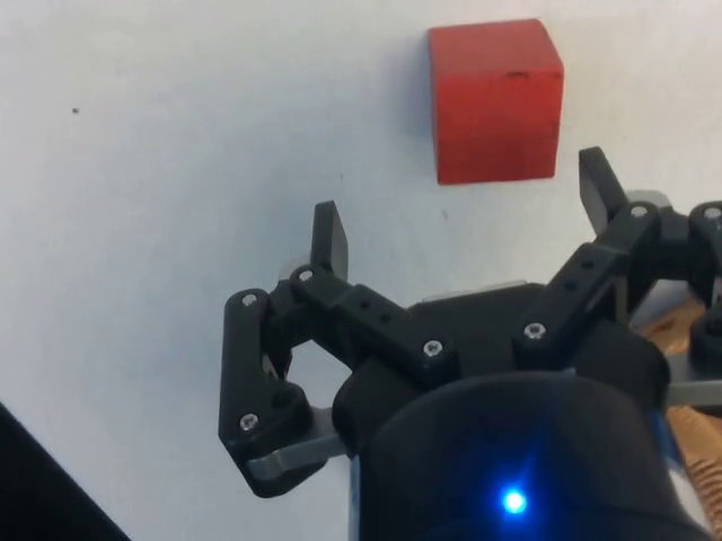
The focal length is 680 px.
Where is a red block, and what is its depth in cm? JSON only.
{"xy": [495, 99], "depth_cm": 25.8}
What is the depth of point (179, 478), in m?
0.523
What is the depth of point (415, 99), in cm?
32.1
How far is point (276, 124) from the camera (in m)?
0.331
